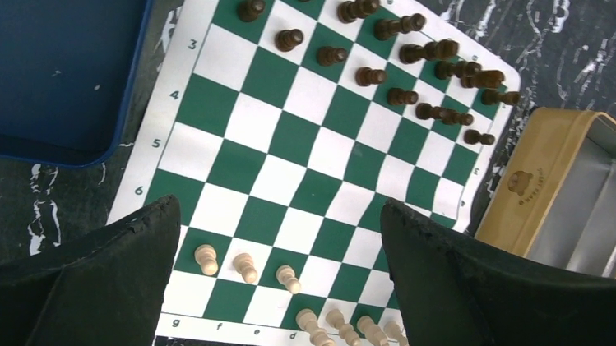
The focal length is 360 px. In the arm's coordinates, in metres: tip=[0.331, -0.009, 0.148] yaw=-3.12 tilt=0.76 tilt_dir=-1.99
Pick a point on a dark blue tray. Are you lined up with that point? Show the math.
Dark blue tray: pixel (45, 20)
Spot straight below the gripper: (216, 151)
Offset right in the picture ~ -0.101 m
Offset up in the picture ~ 0.088 m
Picture right, in the arm's axes = (cos(yaw), sin(yaw)) = (cos(-3.12), sin(-3.12)) = (-1.000, -0.022)
Picture up, in the arm's axes = (-sin(yaw), cos(yaw)) = (0.022, -1.000)
Move = offset right * picture right + offset up * picture up = -0.101 * (-1.000, -0.022) + 0.088 * (0.022, -1.000) = (0.103, -0.086) m
Goal = tip + move = (0.331, -0.009) + (0.103, -0.086) = (0.434, -0.095) m
Distance to move = sqrt(0.103**2 + (-0.086)**2) = 0.134 m
Lined up (within 0.02 m)? 0.134 >= 0.02, so no
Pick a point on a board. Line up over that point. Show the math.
Board: pixel (280, 147)
Spot straight below the gripper: (216, 151)
Offset right in the picture ~ 0.051 m
Offset up in the picture ~ 0.000 m
Picture right, in the arm's axes = (cos(yaw), sin(yaw)) = (cos(-3.12), sin(-3.12)) = (-1.000, -0.022)
Picture up, in the arm's axes = (-sin(yaw), cos(yaw)) = (0.022, -1.000)
Move = offset right * picture right + offset up * picture up = 0.051 * (-1.000, -0.022) + 0.000 * (0.022, -1.000) = (-0.051, -0.001) m
Goal = tip + move = (0.331, -0.009) + (-0.051, -0.001) = (0.280, -0.010) m
Distance to move = sqrt((-0.051)**2 + (-0.001)**2) = 0.051 m
Already lined up (within 0.02 m)? 0.051 >= 0.02, so no
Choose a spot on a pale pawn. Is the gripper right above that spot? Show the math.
Pale pawn: pixel (335, 318)
Spot straight below the gripper: (216, 151)
Offset right in the picture ~ 0.107 m
Offset up in the picture ~ -0.168 m
Picture right, in the arm's axes = (cos(yaw), sin(yaw)) = (cos(-3.12), sin(-3.12)) = (-1.000, -0.022)
Picture up, in the arm's axes = (-sin(yaw), cos(yaw)) = (0.022, -1.000)
Move = offset right * picture right + offset up * picture up = 0.107 * (-1.000, -0.022) + (-0.168) * (0.022, -1.000) = (-0.111, 0.166) m
Goal = tip + move = (0.331, -0.009) + (-0.111, 0.166) = (0.220, 0.157) m
Distance to move = sqrt((-0.111)**2 + 0.166**2) = 0.200 m
Lined up (within 0.02 m)? 0.200 >= 0.02, so no
